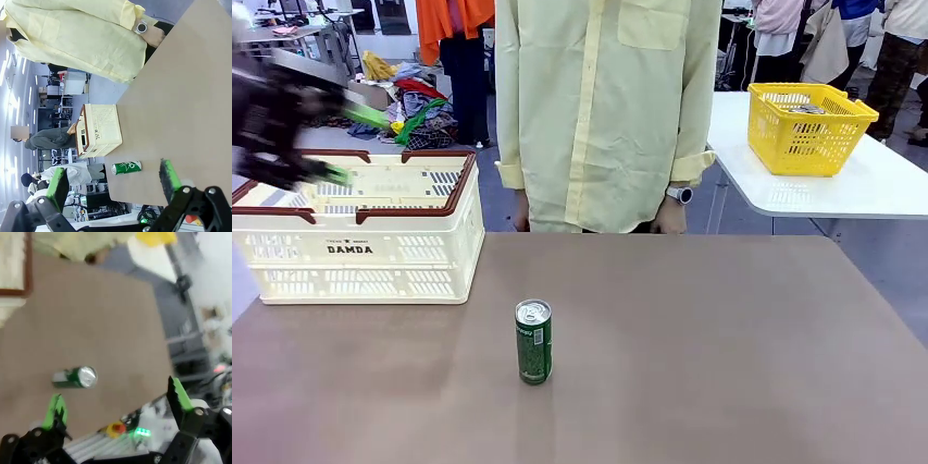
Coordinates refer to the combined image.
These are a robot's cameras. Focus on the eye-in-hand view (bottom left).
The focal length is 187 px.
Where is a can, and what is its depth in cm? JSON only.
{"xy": [74, 377], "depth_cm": 40.8}
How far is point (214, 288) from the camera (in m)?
3.82
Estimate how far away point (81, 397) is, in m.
0.55
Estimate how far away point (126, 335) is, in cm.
76.1
